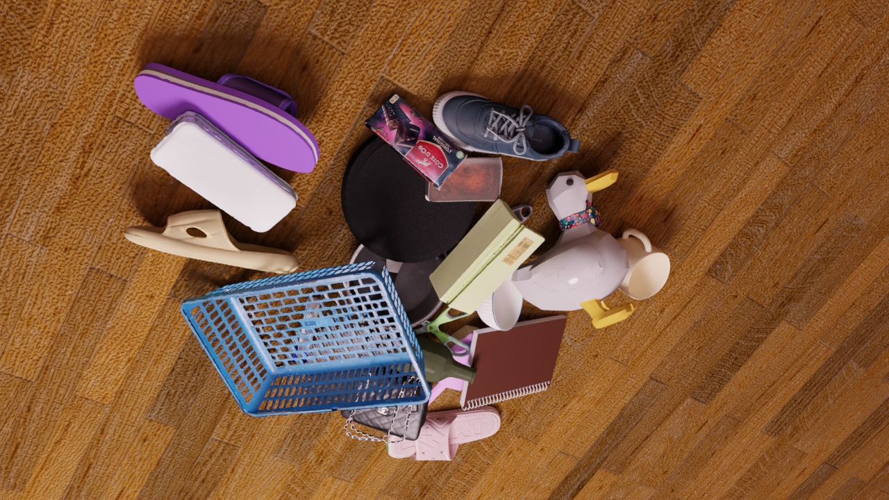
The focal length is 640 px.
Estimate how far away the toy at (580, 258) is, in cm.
108.5
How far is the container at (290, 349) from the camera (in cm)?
104.2
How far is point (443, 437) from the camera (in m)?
1.251
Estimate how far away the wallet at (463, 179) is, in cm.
102.3
